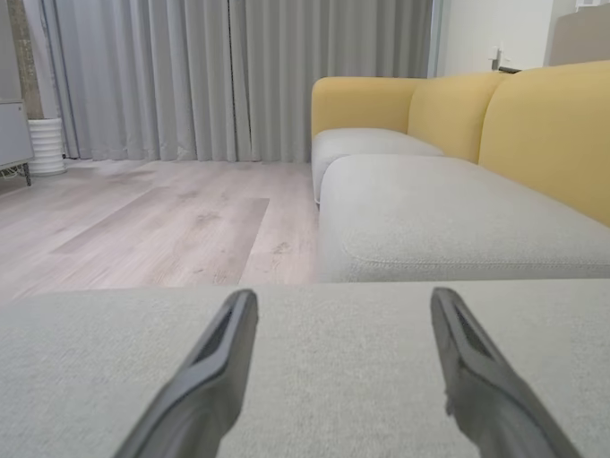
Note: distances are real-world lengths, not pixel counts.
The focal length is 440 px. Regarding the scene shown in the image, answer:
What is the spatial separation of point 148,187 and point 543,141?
2247mm

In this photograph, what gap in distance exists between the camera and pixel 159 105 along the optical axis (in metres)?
3.747

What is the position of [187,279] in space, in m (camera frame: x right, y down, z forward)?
(-0.372, 0.162, 1.421)

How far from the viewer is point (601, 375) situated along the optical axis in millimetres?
283

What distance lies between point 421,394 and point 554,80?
4.058 feet

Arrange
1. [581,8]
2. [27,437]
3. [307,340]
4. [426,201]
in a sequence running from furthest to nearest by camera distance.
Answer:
[581,8] > [426,201] > [307,340] > [27,437]

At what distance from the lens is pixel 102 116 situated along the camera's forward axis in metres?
3.777

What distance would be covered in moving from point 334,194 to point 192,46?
301.2 centimetres

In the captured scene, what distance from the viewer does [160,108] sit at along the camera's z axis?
3.755m

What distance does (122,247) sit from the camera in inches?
67.60

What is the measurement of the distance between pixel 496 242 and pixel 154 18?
11.914 feet

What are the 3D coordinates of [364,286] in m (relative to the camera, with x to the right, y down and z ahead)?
(0.064, 0.062, 0.468)

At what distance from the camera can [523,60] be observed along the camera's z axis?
194.8 cm

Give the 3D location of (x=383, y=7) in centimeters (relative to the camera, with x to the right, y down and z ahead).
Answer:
(62.2, -172.9, 351.3)

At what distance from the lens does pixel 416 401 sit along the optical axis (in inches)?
10.58

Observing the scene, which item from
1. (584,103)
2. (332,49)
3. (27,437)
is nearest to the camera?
(27,437)

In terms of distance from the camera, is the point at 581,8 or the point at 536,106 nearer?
the point at 536,106

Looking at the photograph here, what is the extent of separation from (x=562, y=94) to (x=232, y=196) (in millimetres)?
1791

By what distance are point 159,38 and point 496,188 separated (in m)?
3.348

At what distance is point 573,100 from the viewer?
1056mm

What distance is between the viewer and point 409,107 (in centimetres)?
279.8

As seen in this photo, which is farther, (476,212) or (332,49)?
(332,49)
